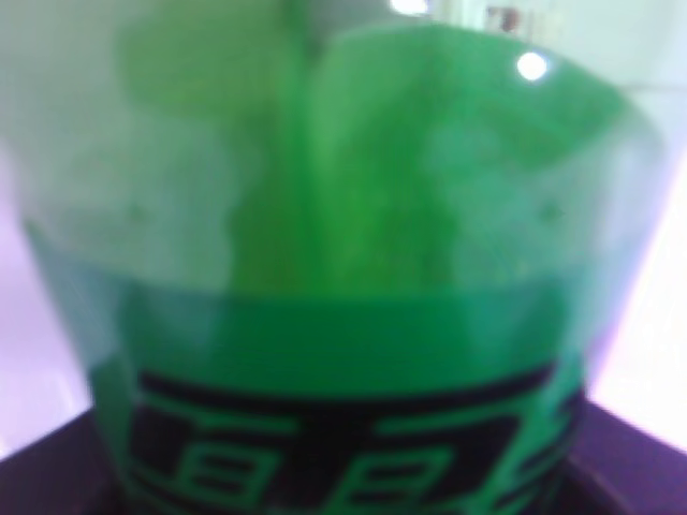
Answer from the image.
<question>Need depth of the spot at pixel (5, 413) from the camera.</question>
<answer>17.7 centimetres</answer>
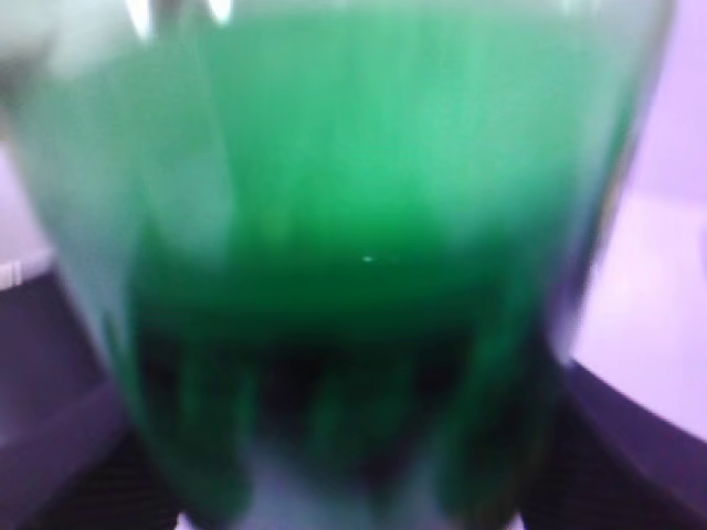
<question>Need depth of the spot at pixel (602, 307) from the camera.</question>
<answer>24.8 centimetres</answer>
